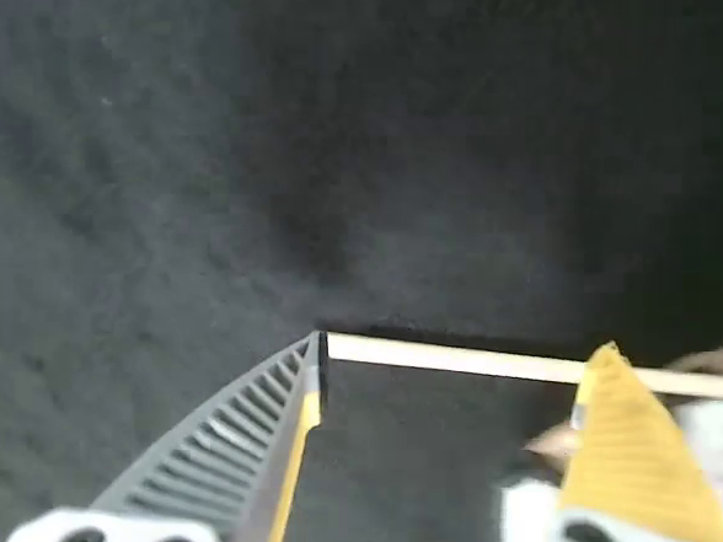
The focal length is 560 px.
I need the actual distance from the loose chopstick at <448, 363> to the spot at pixel <438, 121>, not the on-screen one.
(A) 4.0 cm
(B) 10.3 cm
(C) 6.4 cm
(D) 2.5 cm
(C) 6.4 cm
How far is the loose chopstick at <448, 363> from where the picture was taken?
(A) 15.0 cm
(B) 54.2 cm
(C) 28.5 cm
(A) 15.0 cm
Give me the range from the camera to the spot at pixel <438, 121>.
(A) 7.9 cm
(B) 5.0 cm
(C) 12.4 cm
(C) 12.4 cm
What depth would a depth sensor at the camera report for the spot at pixel <437, 137>?
(A) 5.7 cm
(B) 12.6 cm
(C) 3.9 cm
(D) 8.5 cm
(B) 12.6 cm
What's the distance from my viewpoint to the spot at pixel <160, 55>?
(A) 11.7 cm
(B) 7.3 cm
(A) 11.7 cm
So how much further back is the spot at pixel <322, 315> than the spot at pixel <651, 522>, then?
(A) 14.1 cm
(B) 6.5 cm
(B) 6.5 cm
What's the distance from my viewpoint to the spot at pixel <68, 96>?
(A) 18.1 cm
(B) 11.9 cm
(B) 11.9 cm
